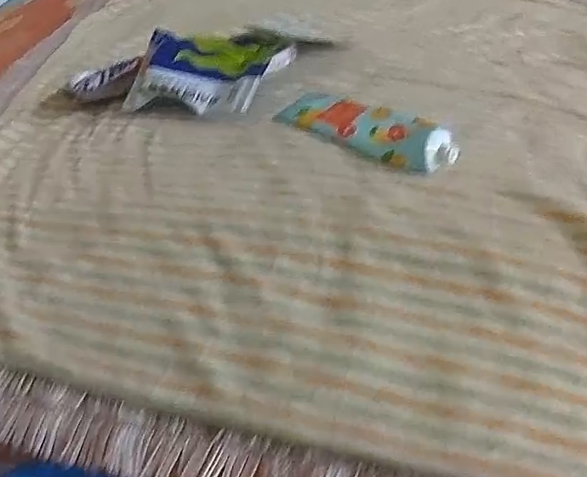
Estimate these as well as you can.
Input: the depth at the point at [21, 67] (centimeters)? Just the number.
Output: 46.7
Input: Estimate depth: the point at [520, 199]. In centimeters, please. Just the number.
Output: 24.2
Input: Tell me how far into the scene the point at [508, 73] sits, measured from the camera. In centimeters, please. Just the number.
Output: 32.7
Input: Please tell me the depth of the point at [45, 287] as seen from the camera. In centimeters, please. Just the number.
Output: 24.1
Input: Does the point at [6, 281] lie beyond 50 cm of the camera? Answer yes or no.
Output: No
